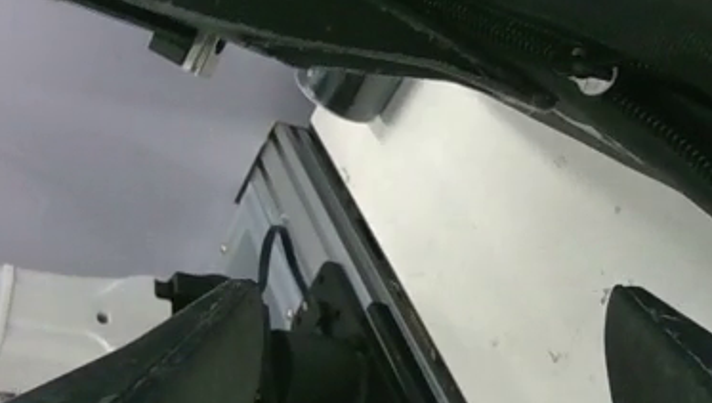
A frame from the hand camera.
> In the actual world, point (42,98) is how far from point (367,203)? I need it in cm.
28.4 centimetres
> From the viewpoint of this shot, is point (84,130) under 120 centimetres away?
Yes
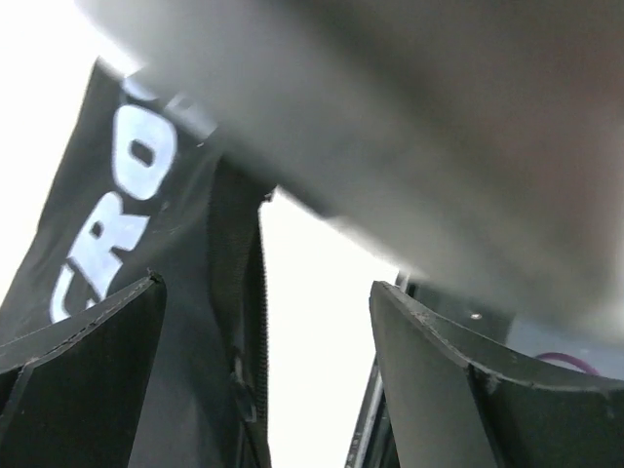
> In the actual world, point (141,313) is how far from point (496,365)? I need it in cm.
9.5 centimetres
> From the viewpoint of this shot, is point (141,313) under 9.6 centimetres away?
No
